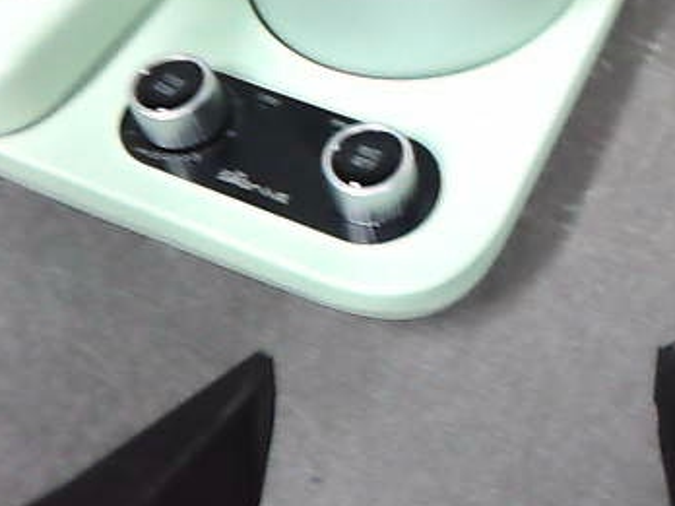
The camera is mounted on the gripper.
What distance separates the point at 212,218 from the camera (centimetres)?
33.2
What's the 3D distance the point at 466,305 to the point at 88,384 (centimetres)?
15.2
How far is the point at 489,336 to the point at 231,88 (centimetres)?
14.5
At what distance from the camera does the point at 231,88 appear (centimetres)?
35.9
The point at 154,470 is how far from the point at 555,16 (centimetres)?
30.9
